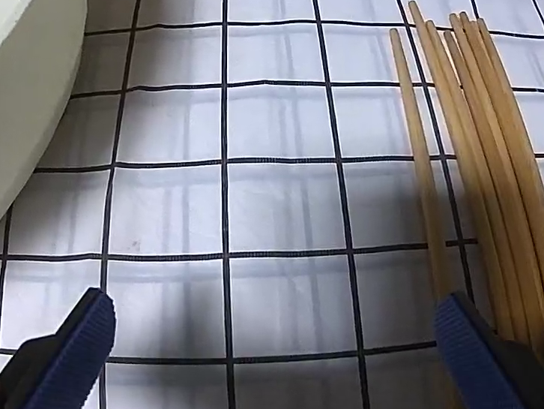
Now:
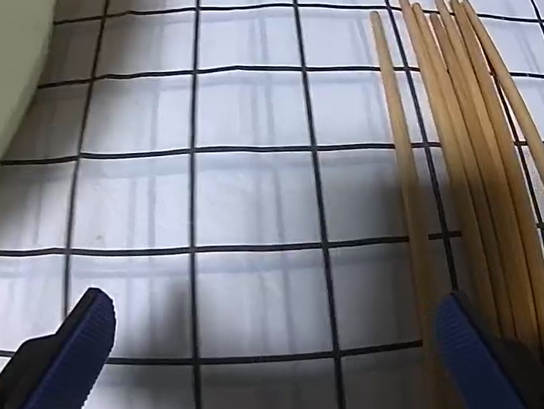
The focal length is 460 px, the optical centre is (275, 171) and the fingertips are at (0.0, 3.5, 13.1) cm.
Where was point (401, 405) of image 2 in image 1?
[421, 401]
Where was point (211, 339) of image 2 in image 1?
[243, 339]
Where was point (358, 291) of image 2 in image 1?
[382, 295]
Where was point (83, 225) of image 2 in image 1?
[119, 232]
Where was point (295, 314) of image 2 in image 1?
[323, 316]
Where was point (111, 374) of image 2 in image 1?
[146, 374]
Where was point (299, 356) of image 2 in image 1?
[326, 355]
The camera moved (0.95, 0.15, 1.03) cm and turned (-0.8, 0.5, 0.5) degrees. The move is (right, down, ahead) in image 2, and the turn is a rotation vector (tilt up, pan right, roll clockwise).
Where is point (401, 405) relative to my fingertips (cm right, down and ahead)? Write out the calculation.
Same point in image 1: (421, 401)
Lens distortion: too large to triangulate
Estimated depth ≈ 13.8 cm
Right of the camera ≈ 4.3 cm
Down from the camera ≈ 8.0 cm
From the fingertips = (right, down, depth) − fingertips = (4.3, 8.0, 13.8) − (0.0, 3.5, 13.1) = (4.3, 4.5, 0.7) cm
Between the fingers? no
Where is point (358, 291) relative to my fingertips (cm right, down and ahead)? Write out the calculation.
Same point in image 1: (382, 295)
Lens distortion: too large to triangulate
Estimated depth ≈ 15.5 cm
Right of the camera ≈ 2.9 cm
Down from the camera ≈ 4.2 cm
From the fingertips = (right, down, depth) − fingertips = (2.9, 4.2, 15.5) − (0.0, 3.5, 13.1) = (2.9, 0.7, 2.4) cm
Between the fingers? no
